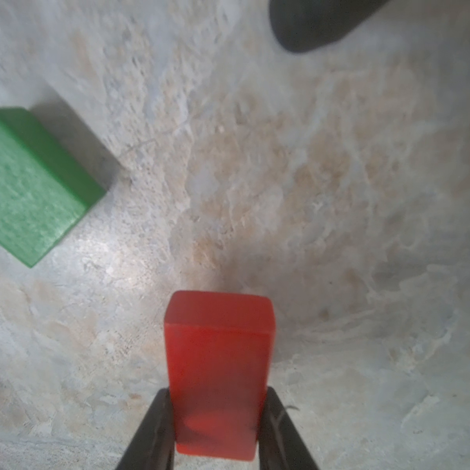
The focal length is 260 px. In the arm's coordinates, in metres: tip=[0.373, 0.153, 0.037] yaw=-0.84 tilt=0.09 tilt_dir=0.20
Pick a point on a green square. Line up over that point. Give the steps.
Green square: at (19, 183)
Spot straight below the gripper: (216, 396)
Gap right in the image ≈ -0.054 m
Gap up in the image ≈ 0.070 m
Image right, in the arm's axes = (cos(yaw), sin(yaw)) = (cos(-0.84), sin(-0.84)) = (0.667, -0.745)
Image up, in the arm's axes = (-sin(yaw), cos(yaw)) = (0.745, 0.667)
Move = gap right · image right + gap up · image up = -0.054 · (0.667, -0.745) + 0.070 · (0.745, 0.667) = (0.016, 0.087) m
Target = tip + move = (0.373, 0.153) + (0.016, 0.087) = (0.389, 0.240) m
Distance to move = √(0.016² + 0.087²) = 0.088 m
Already lined up (within 0.02 m)? 0.088 ≥ 0.02, so no
